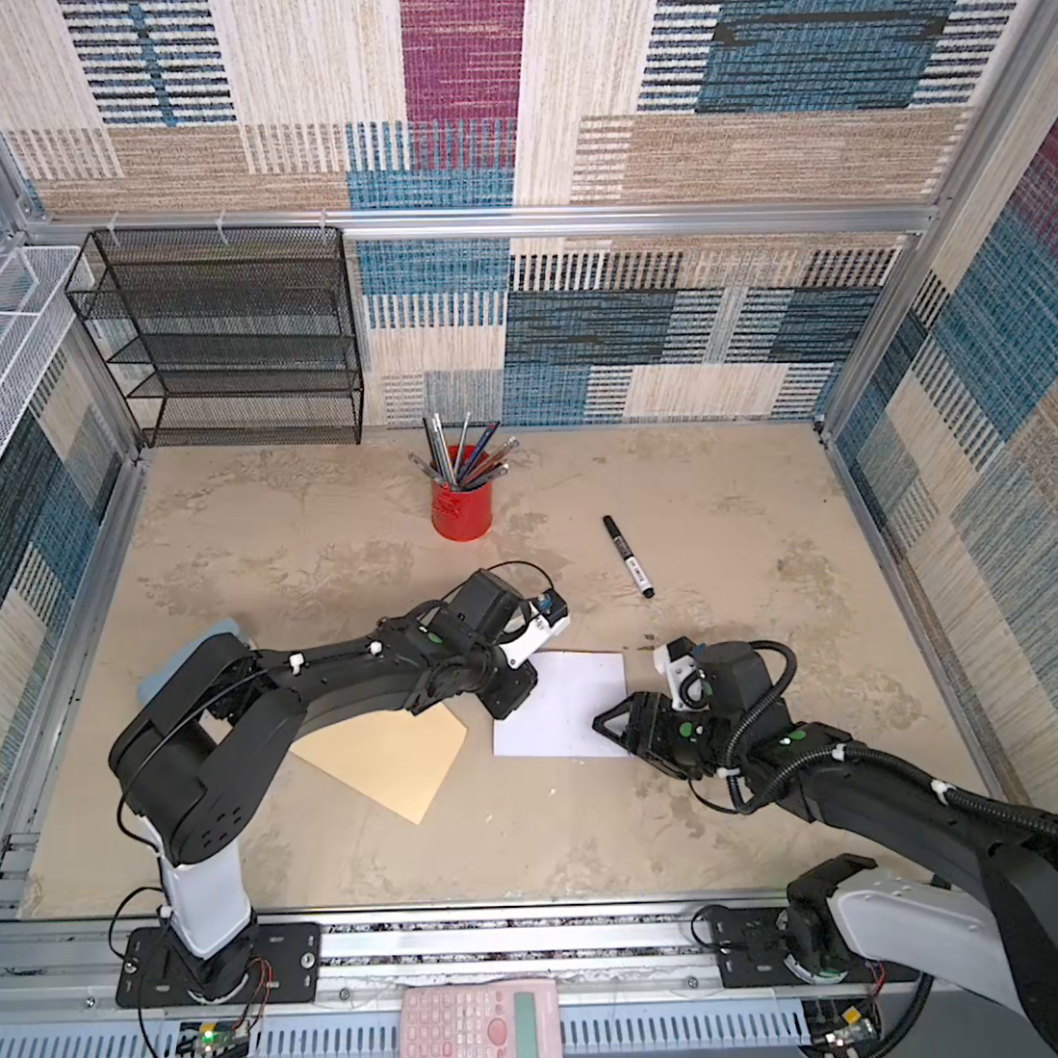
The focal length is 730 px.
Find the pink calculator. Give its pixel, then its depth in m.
(473, 1019), 0.707 m
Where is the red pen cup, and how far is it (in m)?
(460, 512), 1.036 m
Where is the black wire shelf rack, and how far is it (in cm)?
(208, 335), 110.5 cm
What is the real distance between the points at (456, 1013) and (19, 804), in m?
0.588
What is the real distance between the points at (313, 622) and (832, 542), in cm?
77.2
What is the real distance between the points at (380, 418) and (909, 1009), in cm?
100.7
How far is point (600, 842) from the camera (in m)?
0.824
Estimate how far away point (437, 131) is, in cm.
87.9
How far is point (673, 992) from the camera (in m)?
0.735
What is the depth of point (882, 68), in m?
0.834
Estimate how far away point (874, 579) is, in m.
1.050
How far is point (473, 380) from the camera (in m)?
1.190
